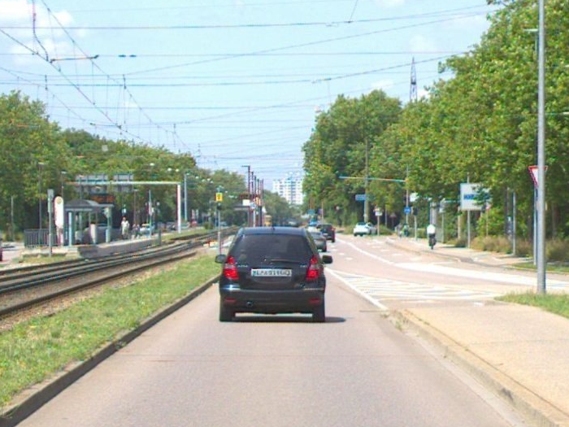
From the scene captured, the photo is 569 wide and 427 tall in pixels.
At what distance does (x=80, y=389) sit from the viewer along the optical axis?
25.4 metres

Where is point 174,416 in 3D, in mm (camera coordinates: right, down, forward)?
(-891, 1624, 22452)

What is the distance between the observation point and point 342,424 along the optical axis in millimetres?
21495

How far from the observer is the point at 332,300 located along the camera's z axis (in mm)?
44698

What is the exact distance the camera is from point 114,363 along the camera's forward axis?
29.7 metres

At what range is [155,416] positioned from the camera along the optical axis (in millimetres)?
22436

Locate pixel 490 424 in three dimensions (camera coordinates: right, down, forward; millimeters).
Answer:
(1592, 1618, 21460)

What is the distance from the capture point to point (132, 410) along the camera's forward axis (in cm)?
2325

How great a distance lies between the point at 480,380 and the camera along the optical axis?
1078 inches

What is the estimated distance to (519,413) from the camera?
22.8m

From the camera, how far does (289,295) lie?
44780 mm
